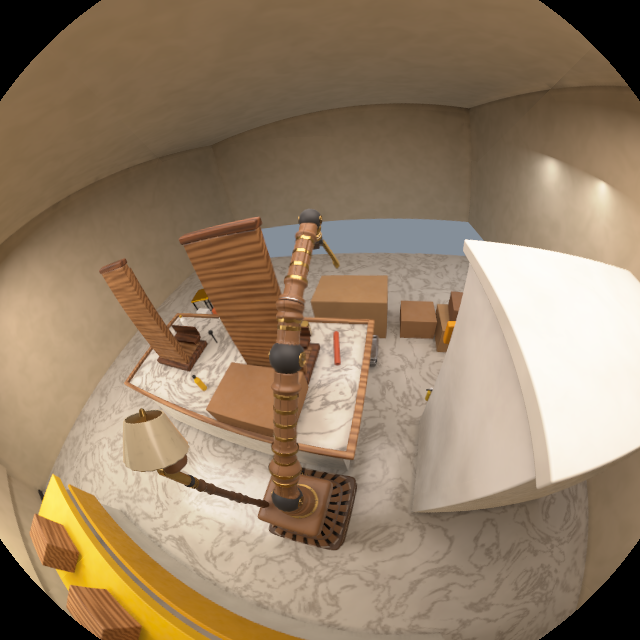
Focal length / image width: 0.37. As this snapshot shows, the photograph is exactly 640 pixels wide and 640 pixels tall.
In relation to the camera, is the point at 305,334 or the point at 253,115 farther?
the point at 253,115

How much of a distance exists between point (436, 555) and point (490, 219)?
18.296ft

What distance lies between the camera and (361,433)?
193.0cm

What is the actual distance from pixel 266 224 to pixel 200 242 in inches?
258.26

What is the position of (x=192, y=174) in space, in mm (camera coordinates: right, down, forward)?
(-3472, -3962, 4839)

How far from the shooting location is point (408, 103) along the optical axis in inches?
139.85

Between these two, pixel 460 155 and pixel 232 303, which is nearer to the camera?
pixel 232 303

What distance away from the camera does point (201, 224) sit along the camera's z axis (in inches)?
219.03

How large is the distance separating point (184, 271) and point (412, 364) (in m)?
5.562

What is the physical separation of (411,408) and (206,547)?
7.753 ft

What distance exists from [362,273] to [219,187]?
5489 millimetres

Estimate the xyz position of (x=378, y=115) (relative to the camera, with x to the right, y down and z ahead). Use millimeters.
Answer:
(1409, -4926, 3982)

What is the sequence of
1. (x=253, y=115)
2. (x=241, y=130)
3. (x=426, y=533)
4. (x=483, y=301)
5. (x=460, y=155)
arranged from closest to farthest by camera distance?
(x=483, y=301) < (x=426, y=533) < (x=253, y=115) < (x=460, y=155) < (x=241, y=130)

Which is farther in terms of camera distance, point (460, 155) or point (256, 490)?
point (460, 155)

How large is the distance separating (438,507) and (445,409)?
21.49 inches

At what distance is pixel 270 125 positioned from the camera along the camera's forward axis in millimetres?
4638

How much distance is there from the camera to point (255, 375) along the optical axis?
56.28 inches

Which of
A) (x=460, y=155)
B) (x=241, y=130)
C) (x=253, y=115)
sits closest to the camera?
(x=253, y=115)

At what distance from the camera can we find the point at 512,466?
1.161 feet

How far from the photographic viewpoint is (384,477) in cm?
158.1

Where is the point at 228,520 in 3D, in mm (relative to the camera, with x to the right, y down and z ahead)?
(-806, 1766, 1408)

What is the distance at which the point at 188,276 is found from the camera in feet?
17.564

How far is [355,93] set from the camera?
9.218 feet
